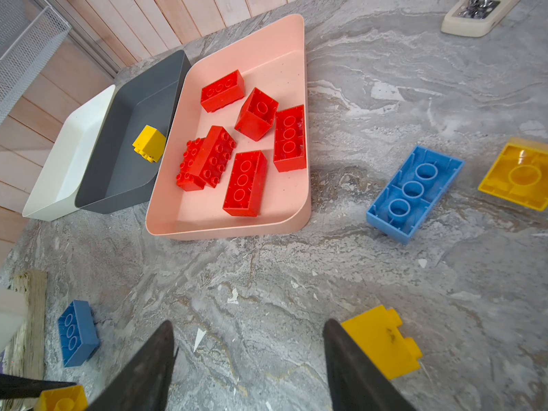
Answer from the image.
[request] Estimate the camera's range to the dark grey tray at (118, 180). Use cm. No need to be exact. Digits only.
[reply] 40
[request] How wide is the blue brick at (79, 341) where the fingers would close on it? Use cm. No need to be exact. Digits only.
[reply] 4
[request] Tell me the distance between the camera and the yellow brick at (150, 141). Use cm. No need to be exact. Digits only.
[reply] 35
